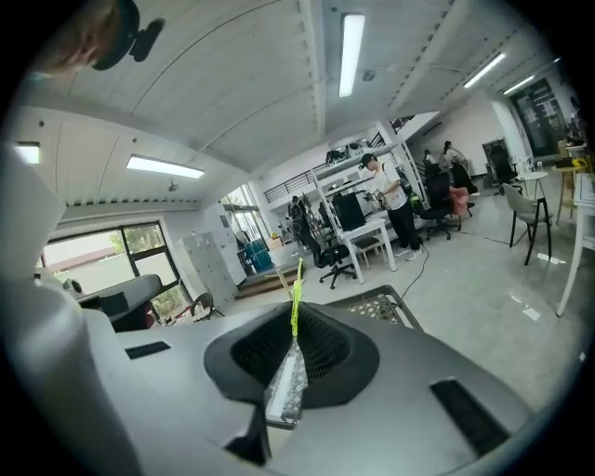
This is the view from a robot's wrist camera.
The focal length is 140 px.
- How far back is the surface at (209,270) relative to the surface at (390,206), as seen by the camera? Answer in a sentence.
- Subtracting the depth of the surface at (390,206) from that of the surface at (209,270) gives 3.1 ft.
- Which is the more faraway one, the surface at (180,267) or the surface at (234,253)? Answer in a sentence.
- Ranking the surface at (180,267) and the surface at (234,253) by depth, the farther comes out as the surface at (234,253).
- Need the camera-distance difference: the surface at (216,261) minus the surface at (337,155). Answer in a sentence.
- The additional distance from the camera to the surface at (216,261), beyond the surface at (337,155), is 1.4 ft.
- the surface at (328,163) further than 5 ft from cam
Reply YES or NO.
- YES
